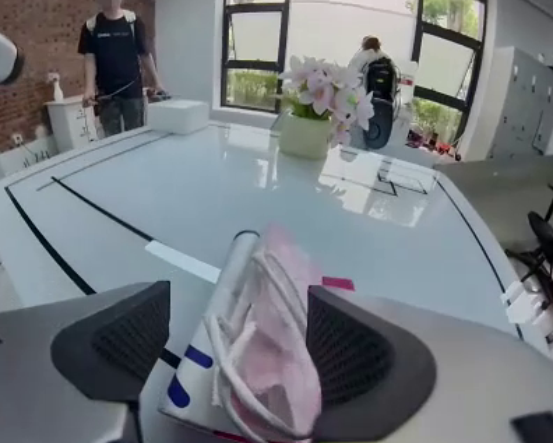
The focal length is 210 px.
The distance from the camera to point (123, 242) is 7 inches.
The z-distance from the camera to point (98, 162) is 11 inches.
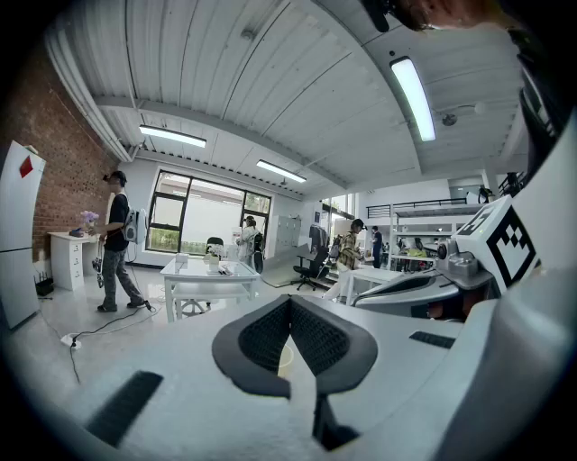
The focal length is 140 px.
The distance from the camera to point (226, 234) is 155 inches.
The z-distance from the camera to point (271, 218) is 175 inches.
